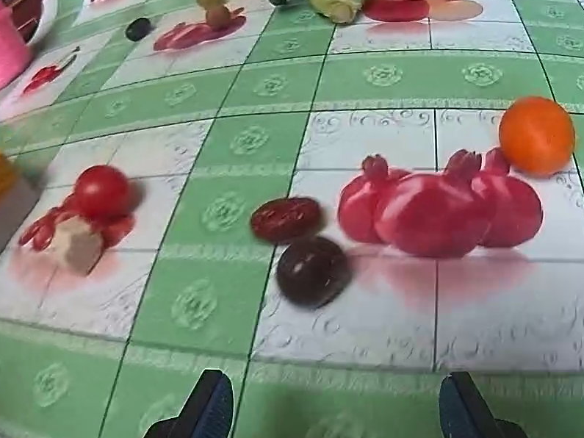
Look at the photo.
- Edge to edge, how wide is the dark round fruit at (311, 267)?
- 27 millimetres.
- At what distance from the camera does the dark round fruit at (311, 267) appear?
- 157 millimetres.
